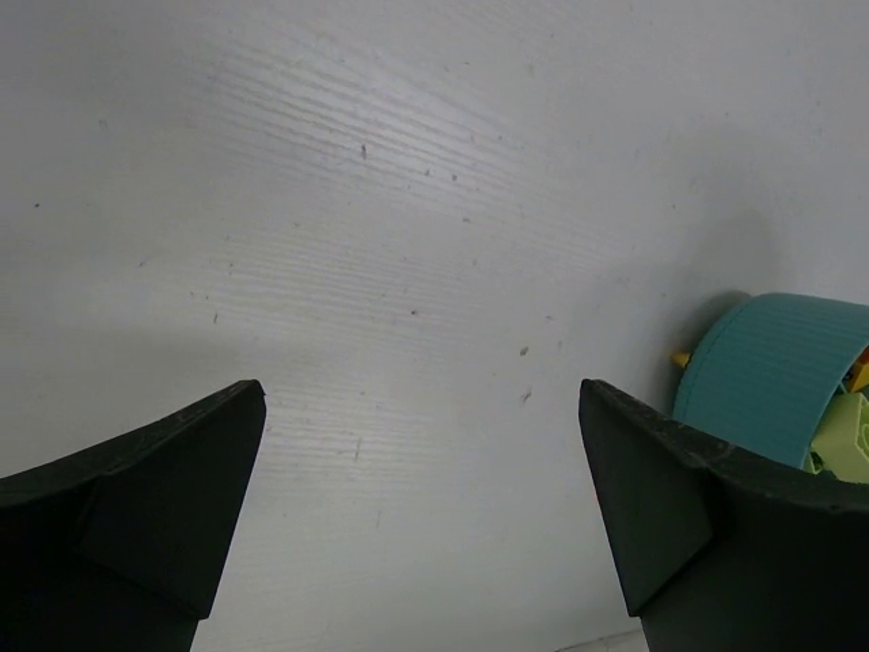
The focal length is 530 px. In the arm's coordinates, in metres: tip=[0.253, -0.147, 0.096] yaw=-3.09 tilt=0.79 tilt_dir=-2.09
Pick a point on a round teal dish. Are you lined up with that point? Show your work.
Round teal dish: pixel (762, 379)
Where the gripper would land, going straight down: (324, 327)
Error right in the picture ≈ 0.221 m
Error up in the picture ≈ -0.043 m
Picture right, in the arm's axes = (cos(yaw), sin(yaw)) = (cos(-3.09), sin(-3.09)) = (-0.999, -0.052)
Picture up, in the arm's axes = (-sin(yaw), cos(yaw)) = (0.052, -0.999)
Move = error right * picture right + error up * picture up = 0.221 * (-0.999, -0.052) + (-0.043) * (0.052, -0.999) = (-0.223, 0.031) m
Goal = tip + move = (0.253, -0.147) + (-0.223, 0.031) = (0.030, -0.116) m
Length of the move = sqrt((-0.223)^2 + 0.031^2) = 0.225 m
Lined up (within 0.02 m)? 0.225 >= 0.02, so no
